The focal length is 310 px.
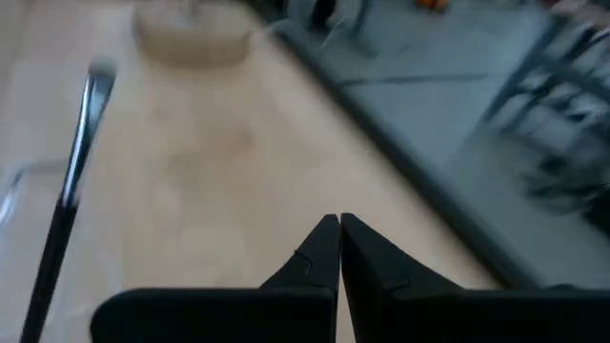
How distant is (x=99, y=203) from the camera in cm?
21.5

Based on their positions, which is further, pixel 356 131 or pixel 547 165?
pixel 547 165

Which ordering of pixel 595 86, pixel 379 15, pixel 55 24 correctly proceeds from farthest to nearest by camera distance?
pixel 379 15 > pixel 595 86 > pixel 55 24

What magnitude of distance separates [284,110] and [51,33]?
11.12 inches

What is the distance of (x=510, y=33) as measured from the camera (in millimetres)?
4198

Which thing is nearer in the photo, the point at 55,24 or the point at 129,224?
the point at 129,224

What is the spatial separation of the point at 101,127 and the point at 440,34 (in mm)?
4031

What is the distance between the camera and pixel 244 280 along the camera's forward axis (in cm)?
19.9

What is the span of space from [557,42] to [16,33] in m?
2.721

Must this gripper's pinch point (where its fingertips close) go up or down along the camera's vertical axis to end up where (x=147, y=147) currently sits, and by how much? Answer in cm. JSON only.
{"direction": "up", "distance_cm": 4.1}

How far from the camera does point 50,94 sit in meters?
0.281

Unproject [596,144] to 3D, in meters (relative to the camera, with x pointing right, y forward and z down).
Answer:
(1.945, 2.064, -0.193)

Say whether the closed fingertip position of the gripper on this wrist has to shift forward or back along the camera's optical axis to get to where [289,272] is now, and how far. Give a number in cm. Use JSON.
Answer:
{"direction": "back", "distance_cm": 4.4}

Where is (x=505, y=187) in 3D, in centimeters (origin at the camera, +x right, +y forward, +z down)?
(112.9, 174.3, 8.0)

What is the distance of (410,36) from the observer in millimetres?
3262

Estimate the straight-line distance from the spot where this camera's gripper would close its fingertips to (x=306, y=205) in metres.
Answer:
0.146

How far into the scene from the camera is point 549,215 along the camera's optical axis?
1639 millimetres

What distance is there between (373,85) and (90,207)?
2258 millimetres

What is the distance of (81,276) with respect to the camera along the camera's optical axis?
7.03 inches

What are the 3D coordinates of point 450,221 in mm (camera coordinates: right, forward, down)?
(123, 264, 41)

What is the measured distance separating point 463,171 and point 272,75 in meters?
1.661

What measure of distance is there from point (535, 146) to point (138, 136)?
2571mm

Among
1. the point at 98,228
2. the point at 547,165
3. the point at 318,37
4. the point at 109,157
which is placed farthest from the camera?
the point at 318,37

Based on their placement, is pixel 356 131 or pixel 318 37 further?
pixel 318 37

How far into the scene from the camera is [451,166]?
1769mm

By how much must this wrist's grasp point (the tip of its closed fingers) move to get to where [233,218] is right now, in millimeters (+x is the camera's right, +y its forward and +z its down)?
(-65, 121, 15)

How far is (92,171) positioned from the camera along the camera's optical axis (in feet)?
0.762
